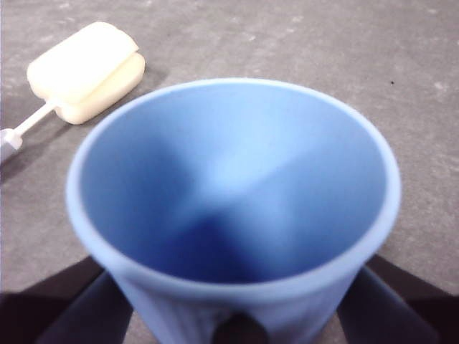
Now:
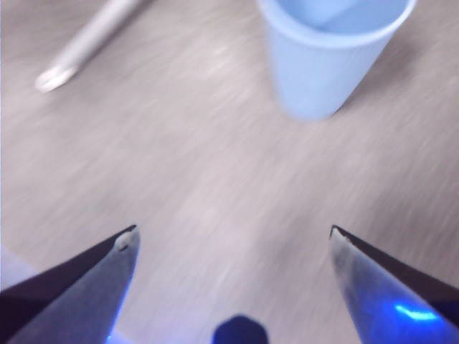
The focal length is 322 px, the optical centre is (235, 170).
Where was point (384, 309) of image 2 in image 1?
on the gripper
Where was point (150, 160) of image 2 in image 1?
out of view
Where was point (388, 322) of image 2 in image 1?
on the gripper
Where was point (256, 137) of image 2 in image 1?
out of view
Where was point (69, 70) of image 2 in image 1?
out of view
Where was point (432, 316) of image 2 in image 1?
on the gripper
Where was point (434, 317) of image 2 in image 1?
on the gripper
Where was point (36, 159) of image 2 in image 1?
out of view
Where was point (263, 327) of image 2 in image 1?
out of view
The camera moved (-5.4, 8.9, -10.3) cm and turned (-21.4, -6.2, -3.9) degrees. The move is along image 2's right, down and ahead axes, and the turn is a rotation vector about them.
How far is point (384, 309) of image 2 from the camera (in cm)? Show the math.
Same point in image 1: it moves with the camera, so can't triangulate
Depth by eye ≈ 9.6 cm
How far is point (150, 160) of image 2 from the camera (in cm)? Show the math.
Same point in image 1: out of view, so can't triangulate
Depth by eye ≈ 26.5 cm
